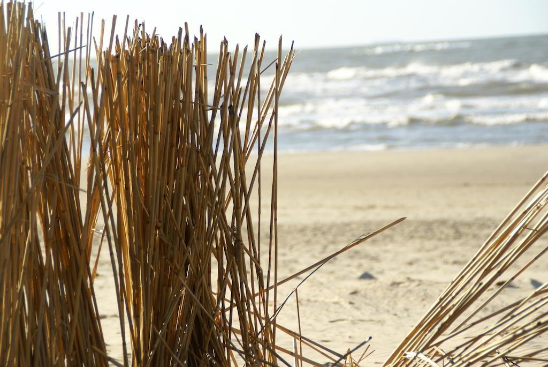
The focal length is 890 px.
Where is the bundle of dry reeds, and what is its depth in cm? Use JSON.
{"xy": [187, 196], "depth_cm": 226.9}
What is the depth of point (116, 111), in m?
2.255
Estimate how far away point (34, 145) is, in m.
2.245
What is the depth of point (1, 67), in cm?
223.0
